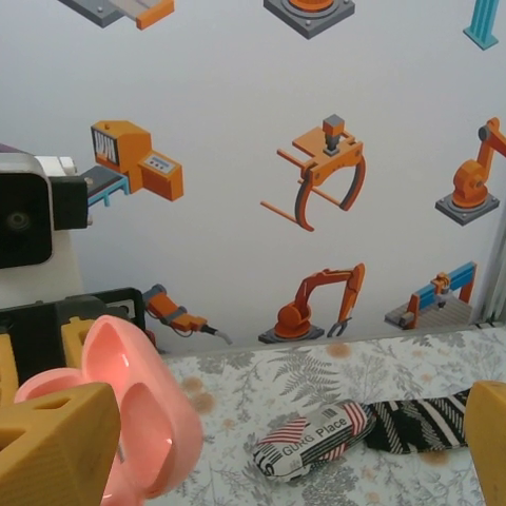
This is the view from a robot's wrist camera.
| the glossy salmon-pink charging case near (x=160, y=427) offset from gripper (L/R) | 3 centimeters left |
